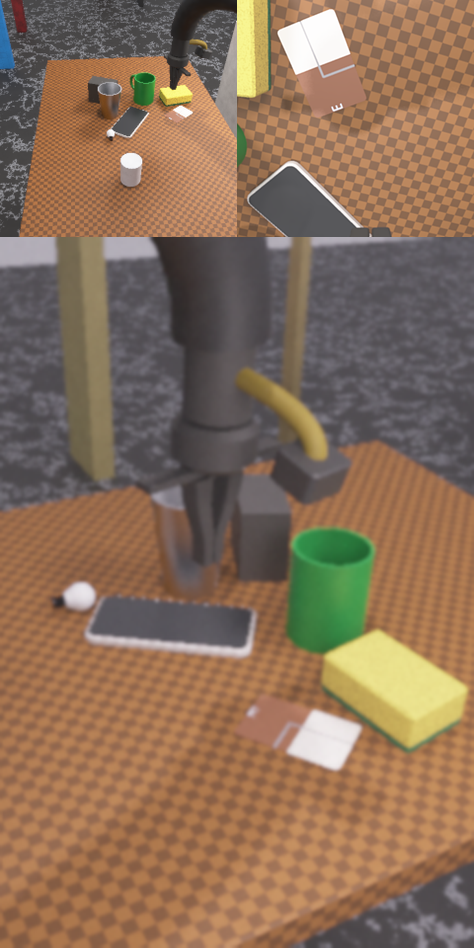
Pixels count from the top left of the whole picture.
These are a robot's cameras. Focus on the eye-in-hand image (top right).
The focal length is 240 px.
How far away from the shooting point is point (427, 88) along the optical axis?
222 millimetres

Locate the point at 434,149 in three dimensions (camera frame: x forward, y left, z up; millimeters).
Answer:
(240, -81, -32)

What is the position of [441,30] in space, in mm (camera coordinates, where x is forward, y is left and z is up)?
(207, -78, 79)

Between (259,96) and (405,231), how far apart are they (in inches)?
8.51

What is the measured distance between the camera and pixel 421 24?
0.678 ft

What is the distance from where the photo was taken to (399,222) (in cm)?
26.6

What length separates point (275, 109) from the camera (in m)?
0.233

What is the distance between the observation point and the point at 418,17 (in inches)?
8.08

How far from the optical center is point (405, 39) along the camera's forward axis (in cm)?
21.1

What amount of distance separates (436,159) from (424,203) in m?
0.054

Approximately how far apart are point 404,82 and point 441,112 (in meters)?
0.048

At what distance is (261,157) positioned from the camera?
24.8cm

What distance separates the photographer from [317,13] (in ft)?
0.680
